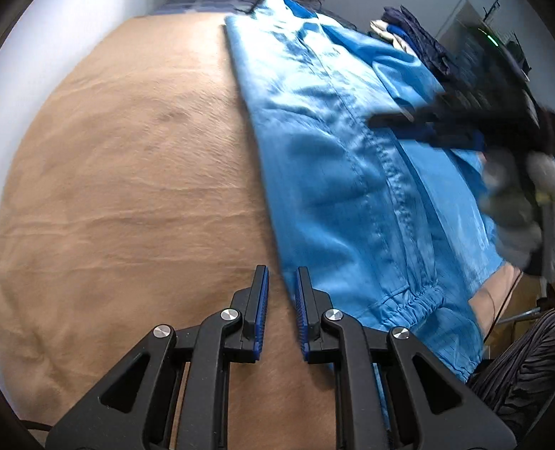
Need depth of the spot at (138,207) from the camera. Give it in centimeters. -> 12.4
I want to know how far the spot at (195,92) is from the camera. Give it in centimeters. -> 17.3
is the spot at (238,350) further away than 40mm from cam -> yes
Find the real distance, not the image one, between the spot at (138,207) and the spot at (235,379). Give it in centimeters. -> 12.4
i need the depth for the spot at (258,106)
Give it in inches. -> 6.6
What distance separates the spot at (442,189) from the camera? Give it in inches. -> 8.6
